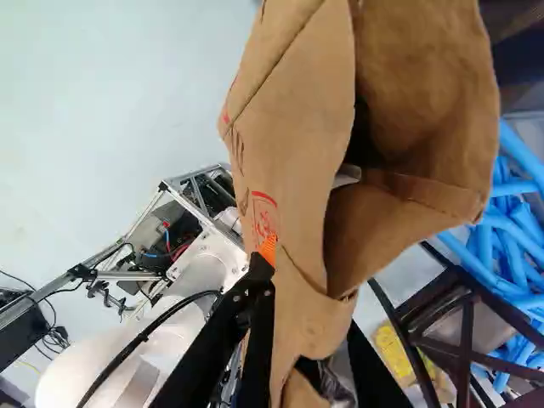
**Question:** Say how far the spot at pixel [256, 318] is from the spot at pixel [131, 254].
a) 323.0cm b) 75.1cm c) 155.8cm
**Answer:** b)

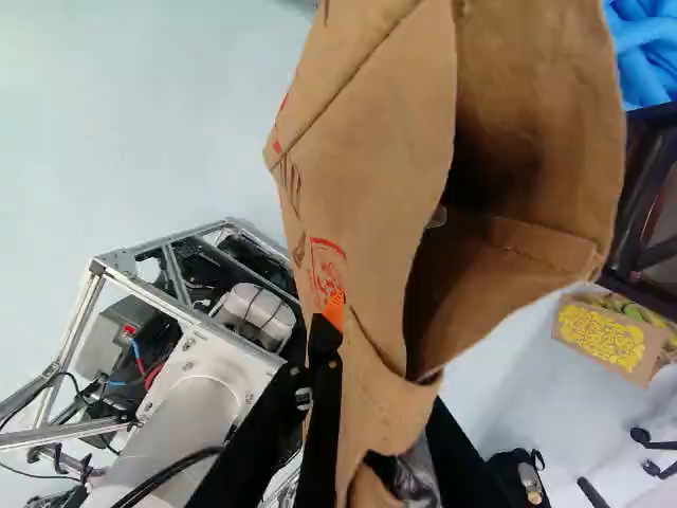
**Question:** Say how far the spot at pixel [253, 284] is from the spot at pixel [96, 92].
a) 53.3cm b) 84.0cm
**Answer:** b)

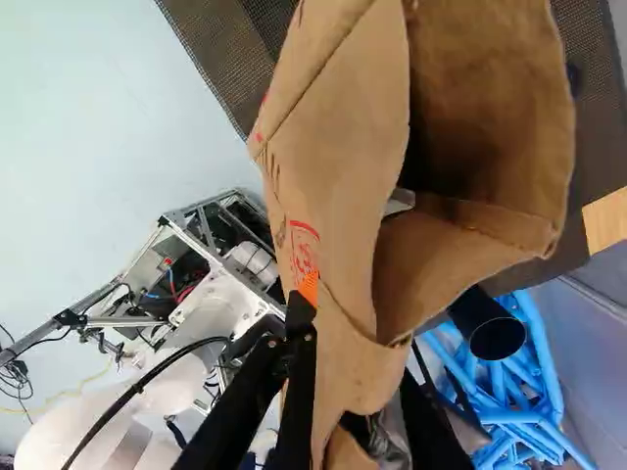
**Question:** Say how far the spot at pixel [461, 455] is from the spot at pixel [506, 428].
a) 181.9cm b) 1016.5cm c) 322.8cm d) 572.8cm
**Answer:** a)

